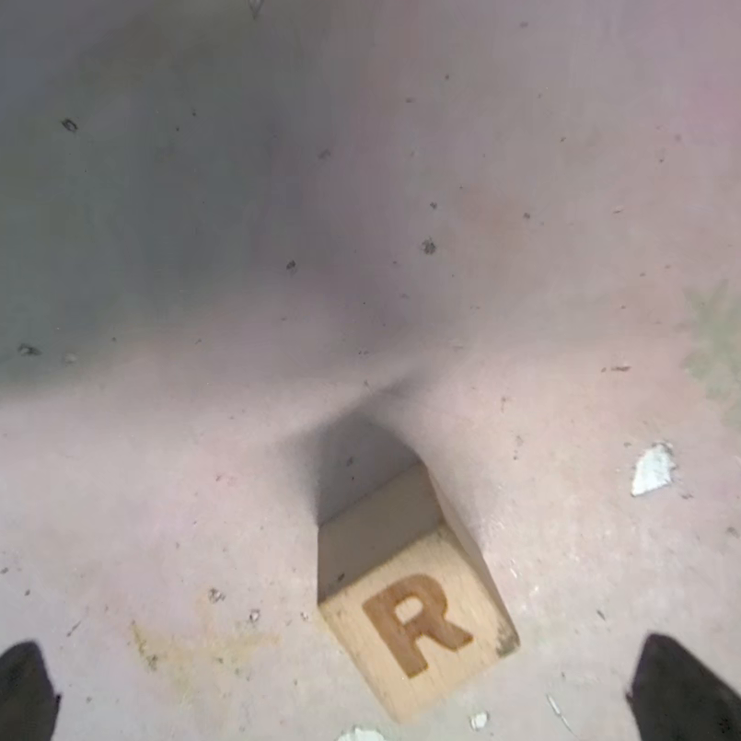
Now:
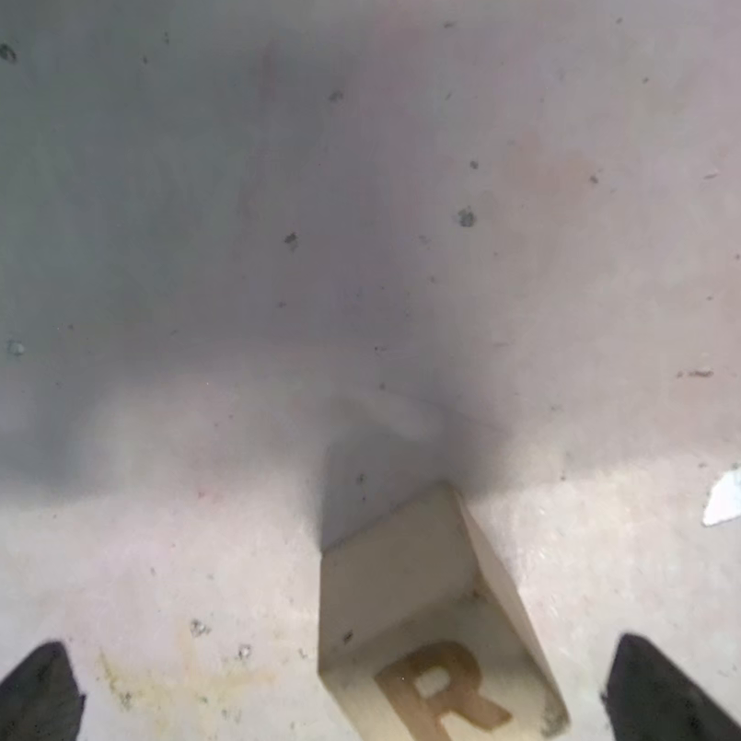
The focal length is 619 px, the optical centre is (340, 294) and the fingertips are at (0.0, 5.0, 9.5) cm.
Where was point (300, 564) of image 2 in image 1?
[300, 536]
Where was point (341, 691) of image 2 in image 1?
[336, 620]
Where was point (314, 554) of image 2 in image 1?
[312, 527]
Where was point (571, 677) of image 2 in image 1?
[531, 628]
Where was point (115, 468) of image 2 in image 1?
[148, 457]
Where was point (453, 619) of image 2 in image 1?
[423, 557]
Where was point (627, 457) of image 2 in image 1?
[566, 438]
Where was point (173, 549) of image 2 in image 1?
[194, 525]
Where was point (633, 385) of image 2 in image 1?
[568, 379]
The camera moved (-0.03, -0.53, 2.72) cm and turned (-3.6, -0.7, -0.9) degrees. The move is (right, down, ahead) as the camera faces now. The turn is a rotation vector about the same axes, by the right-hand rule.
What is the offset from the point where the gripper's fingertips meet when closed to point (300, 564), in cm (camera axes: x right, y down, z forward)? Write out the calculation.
Match in image 1: (300, 536)
Lens distortion: small
Without the rotation = (300, 536) rotated by (3.6, 0.7, 0.9) degrees = (305, 491)
Disparity in y = 491 − 564 = -73 px
Pixels from centre = 491 − 294 = 197 px
Depth = (focal length × move down − pixels from centre × move ahead) ÷ disparity = (619 × (-0.53) − 197 × 2.72) ÷ (-73) = (-328.07 − 535.84) ÷ (-73) = -863.91 ÷ (-73) = 11.8 cm
Right of the camera ≈ -0.8 cm
Down from the camera ≈ 4.8 cm
Offset = (right, down, depth) − fingertips = (-0.8, 4.8, 11.8) − (0.0, 5.0, 9.5) = (-0.8, -0.2, 2.3) cm
Between the fingers? no
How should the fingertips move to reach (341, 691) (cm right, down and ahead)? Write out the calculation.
Match in image 1: (336, 620)
Lens distortion: small
Without the rotation = (336, 620) rotated by (3.6, 0.7, 0.9) degrees = (339, 572)
Disparity in y = 572 − 691 = -119 px
Pixels from centre = 572 − 294 = 278 px
Depth = (focal length × move down − pixels from centre × move ahead) ÷ disparity = (619 × (-0.53) − 278 × 2.72) ÷ (-119) = (-328.07 − 756.16) ÷ (-119) = -1084.23 ÷ (-119) = 9.1 cm
Right of the camera ≈ 0.0 cm
Down from the camera ≈ 5.4 cm
Offset = (right, down, depth) − fingertips = (0.0, 5.4, 9.1) − (0.0, 5.0, 9.5) = (0.0, 0.4, -0.4) cm
Between the fingers? yes
